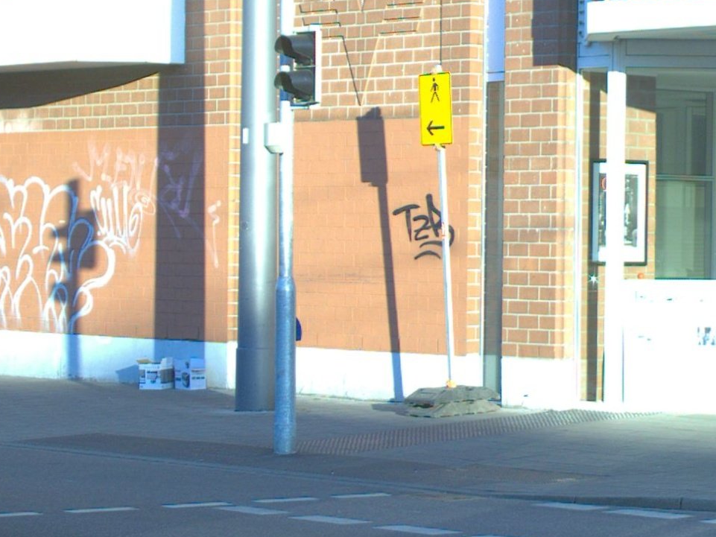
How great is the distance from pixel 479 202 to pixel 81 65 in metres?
6.15

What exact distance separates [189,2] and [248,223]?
231cm

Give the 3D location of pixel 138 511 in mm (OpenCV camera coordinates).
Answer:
(-1296, 1428, 15149)

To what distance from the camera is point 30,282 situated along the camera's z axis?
2808 cm

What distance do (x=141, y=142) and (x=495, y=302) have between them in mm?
5229

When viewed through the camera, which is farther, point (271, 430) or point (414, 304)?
point (414, 304)

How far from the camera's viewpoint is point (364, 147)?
24166 millimetres

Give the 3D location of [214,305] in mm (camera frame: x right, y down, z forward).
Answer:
(-1445, 375, 25787)

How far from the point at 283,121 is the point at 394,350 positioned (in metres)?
2.47

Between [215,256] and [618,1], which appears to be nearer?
[618,1]

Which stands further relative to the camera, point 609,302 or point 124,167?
point 124,167

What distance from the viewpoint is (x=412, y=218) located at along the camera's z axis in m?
23.6

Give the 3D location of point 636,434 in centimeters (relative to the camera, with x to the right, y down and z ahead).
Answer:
(215, 128, 1969)

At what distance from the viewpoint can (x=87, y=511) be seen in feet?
48.9

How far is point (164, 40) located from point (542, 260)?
521 centimetres

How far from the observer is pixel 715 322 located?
72.8 feet

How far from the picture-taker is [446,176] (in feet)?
74.2

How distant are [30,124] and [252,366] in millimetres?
4472

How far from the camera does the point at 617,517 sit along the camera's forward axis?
49.8 feet

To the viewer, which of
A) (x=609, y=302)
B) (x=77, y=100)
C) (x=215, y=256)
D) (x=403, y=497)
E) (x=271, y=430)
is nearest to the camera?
(x=403, y=497)

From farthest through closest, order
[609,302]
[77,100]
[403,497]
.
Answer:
[77,100]
[609,302]
[403,497]

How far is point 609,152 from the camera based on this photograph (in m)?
22.3

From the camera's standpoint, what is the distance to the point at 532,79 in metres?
22.5
